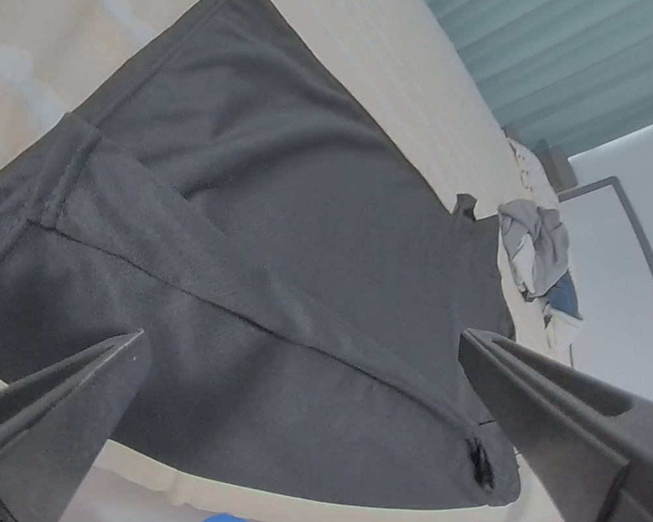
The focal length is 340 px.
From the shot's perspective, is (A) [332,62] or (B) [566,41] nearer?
(A) [332,62]

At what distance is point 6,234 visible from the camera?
90mm

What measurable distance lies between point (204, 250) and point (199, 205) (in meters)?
0.02

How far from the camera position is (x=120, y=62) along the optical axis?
0.13 metres

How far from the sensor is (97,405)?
7.2cm

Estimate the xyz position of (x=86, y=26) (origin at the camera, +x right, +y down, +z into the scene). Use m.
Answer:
(-0.123, -0.112, 0.118)

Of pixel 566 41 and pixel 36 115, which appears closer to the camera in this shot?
pixel 36 115

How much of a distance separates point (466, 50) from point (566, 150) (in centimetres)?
77.9

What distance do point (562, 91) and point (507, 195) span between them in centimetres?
94.6

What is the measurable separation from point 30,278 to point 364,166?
0.26 metres

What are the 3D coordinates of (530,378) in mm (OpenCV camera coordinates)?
(47, 29, 73)

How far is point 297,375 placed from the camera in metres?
0.20

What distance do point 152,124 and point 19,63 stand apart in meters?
0.07

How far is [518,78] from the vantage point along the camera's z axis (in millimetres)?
1344

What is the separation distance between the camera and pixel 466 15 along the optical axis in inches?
47.32

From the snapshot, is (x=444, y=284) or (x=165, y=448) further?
(x=444, y=284)

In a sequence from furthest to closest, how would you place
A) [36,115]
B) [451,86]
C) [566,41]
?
[566,41]
[451,86]
[36,115]

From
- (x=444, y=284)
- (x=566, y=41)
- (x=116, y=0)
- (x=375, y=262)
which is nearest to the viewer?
(x=116, y=0)

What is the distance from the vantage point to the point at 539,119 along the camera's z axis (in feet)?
4.78

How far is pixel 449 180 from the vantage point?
0.50 m

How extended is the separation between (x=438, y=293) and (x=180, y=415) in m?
0.28

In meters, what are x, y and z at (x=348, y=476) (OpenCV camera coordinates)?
(0.016, 0.146, 0.216)

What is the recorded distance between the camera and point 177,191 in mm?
143
